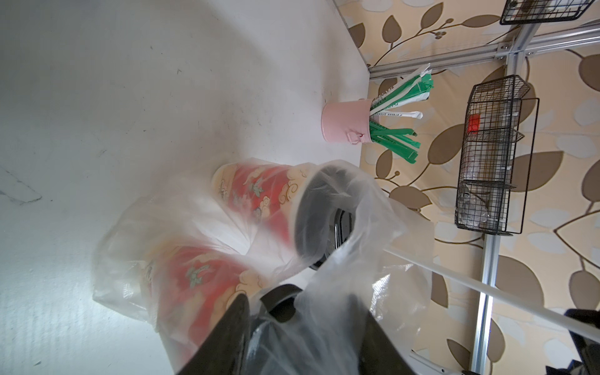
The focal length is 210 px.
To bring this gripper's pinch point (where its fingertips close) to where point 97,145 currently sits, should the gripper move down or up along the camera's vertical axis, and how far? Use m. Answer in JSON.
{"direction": "up", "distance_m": 0.083}

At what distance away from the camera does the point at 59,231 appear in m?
0.17

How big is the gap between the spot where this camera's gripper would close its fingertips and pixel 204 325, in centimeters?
7.1

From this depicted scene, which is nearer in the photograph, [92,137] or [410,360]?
[92,137]

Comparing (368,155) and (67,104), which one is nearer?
(67,104)

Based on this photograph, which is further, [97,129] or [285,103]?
[285,103]

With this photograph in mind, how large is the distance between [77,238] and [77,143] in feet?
0.24

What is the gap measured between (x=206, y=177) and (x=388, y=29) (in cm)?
65.7

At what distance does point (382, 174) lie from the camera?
805mm

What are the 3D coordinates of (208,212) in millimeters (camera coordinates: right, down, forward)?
(-114, 31, 262)

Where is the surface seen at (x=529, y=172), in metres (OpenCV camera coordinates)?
(0.635, -0.038, 0.575)

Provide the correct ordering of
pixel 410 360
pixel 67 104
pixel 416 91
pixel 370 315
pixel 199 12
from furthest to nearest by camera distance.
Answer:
1. pixel 410 360
2. pixel 416 91
3. pixel 199 12
4. pixel 67 104
5. pixel 370 315

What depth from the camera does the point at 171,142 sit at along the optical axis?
0.746 ft

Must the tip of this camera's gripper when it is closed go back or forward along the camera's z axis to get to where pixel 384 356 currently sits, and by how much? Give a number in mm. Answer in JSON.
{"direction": "back", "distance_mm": 33}

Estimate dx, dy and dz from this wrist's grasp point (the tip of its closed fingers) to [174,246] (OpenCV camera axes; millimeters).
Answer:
(-120, 3, 105)

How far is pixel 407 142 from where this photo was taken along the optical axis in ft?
1.61

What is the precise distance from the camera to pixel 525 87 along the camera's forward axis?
0.58m

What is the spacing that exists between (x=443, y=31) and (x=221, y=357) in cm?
82.2

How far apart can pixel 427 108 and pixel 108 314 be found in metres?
0.90

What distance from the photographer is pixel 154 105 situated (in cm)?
21.1

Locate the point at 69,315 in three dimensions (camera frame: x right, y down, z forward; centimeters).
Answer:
(-19.3, 10.1, 17.5)

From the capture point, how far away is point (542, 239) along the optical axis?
564 millimetres

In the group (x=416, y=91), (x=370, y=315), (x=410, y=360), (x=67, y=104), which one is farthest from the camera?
(x=410, y=360)

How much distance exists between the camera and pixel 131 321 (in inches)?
8.33

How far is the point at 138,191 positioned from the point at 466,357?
941mm

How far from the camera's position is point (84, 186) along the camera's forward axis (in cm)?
17.4

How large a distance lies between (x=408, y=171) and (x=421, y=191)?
7.7cm
